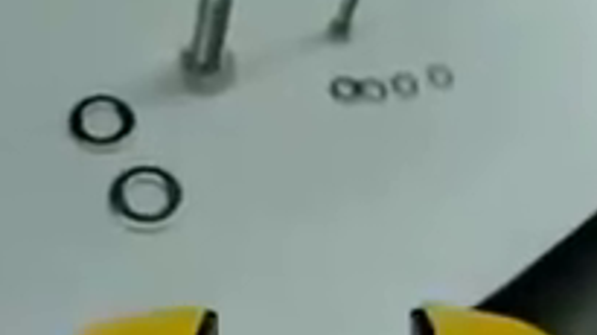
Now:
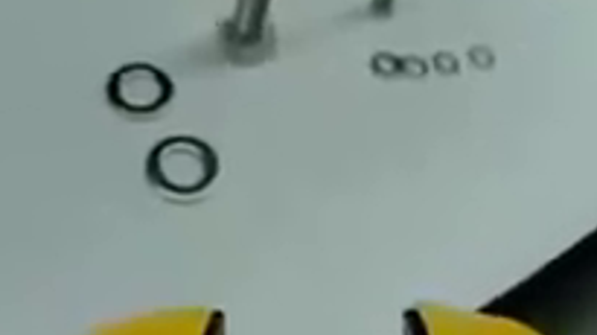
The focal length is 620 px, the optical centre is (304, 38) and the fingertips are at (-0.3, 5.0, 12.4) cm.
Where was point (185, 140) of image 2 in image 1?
[148, 170]
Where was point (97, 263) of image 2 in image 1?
[66, 293]
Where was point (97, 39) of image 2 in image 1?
[59, 69]
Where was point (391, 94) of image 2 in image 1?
[351, 118]
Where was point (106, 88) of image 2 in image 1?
[68, 121]
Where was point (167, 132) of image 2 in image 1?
[130, 163]
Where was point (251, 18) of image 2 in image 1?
[209, 48]
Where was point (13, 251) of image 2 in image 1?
out of view
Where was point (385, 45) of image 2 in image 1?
[344, 69]
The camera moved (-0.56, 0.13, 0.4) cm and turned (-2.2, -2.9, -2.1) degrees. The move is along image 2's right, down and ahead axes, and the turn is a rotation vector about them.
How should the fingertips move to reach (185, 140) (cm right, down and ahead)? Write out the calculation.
In image 1: (148, 170)
Lens distortion: small
With the camera's turn undone = (148, 170) rotated by (2.2, 2.9, 2.1) degrees = (178, 139)
Disparity in x = 178 - 185 = -7 px, too small to triangulate
Depth by eye ~ 29.9 cm
Right of the camera ~ -5.9 cm
Down from the camera ~ 5.0 cm
From the fingertips = (right, down, depth) - fingertips = (-5.9, 5.0, 29.9) - (-0.3, 5.0, 12.4) = (-5.6, 0.0, 17.5) cm
If I closed now, would that point be between the fingertips? no
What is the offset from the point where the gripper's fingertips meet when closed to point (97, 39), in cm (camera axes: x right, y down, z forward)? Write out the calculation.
In image 1: (59, 69)
Lens distortion: too large to triangulate
Depth by eye ~ 32.9 cm
Right of the camera ~ -11.5 cm
Down from the camera ~ 0.0 cm
From the fingertips = (right, down, depth) - fingertips = (-11.5, 0.0, 32.9) - (-0.3, 5.0, 12.4) = (-11.2, -5.0, 20.5) cm
If I closed now, would that point be between the fingertips? no
